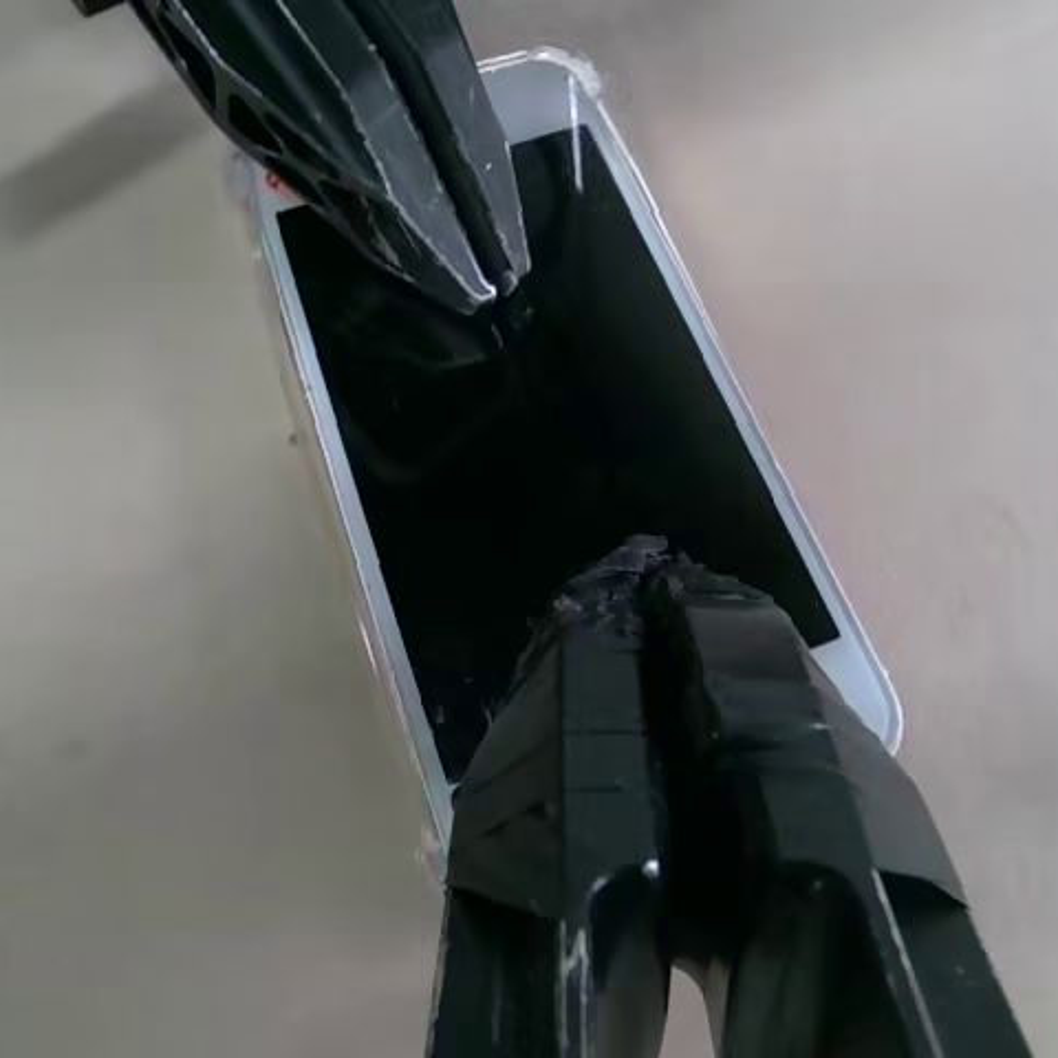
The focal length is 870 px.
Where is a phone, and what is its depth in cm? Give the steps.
Pixel: (530, 483)
Endpoints: (345, 531), (738, 389)
Apparent span = √((738 - 345)² + (531 - 389)²) = 418 px
Physical span ≈ 6.1 cm
Depth = focal length · physical span / apparent span = 870 · 6.1 / 418 = 12.7 cm
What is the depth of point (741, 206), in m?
0.142
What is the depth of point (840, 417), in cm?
13.0
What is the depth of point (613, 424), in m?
0.127
